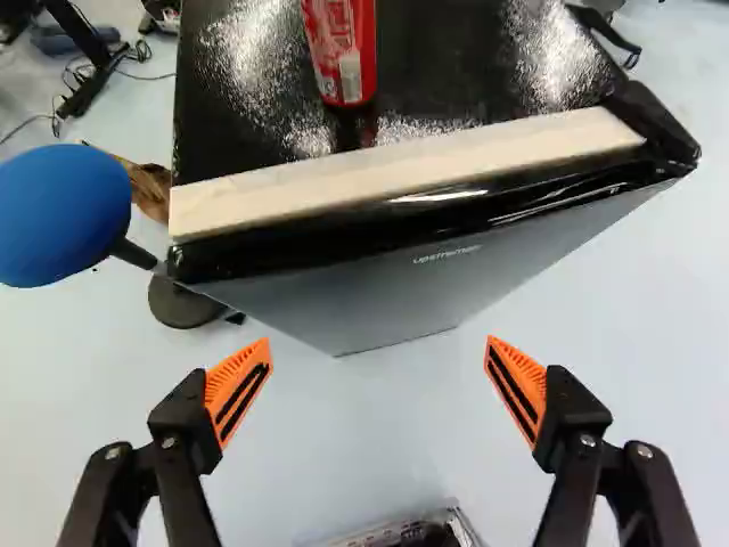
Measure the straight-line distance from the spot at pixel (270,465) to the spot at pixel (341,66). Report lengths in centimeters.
102.9

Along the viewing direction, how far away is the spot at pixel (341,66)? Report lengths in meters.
0.227

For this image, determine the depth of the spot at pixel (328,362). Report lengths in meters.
0.961

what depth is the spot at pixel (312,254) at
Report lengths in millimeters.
236

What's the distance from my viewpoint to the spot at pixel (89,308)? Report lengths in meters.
1.041

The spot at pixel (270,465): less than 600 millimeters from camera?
no

